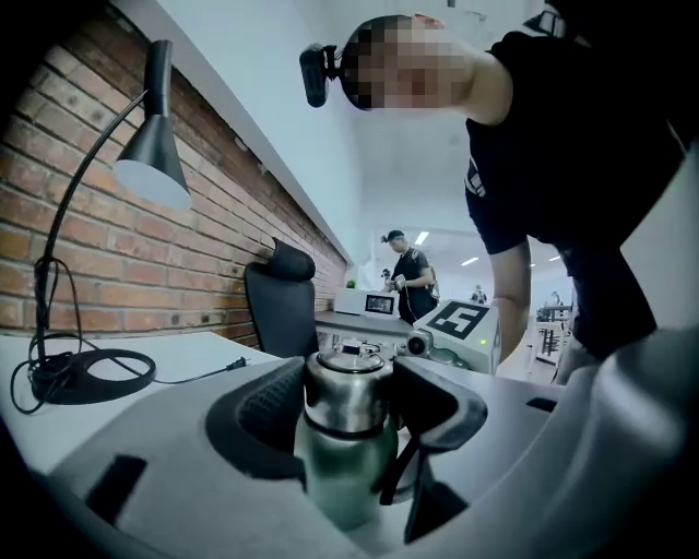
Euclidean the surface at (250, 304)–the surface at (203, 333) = 18.7 cm
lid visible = Y
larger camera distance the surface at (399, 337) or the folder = no folder in this image
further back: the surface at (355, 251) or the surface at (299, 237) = the surface at (355, 251)
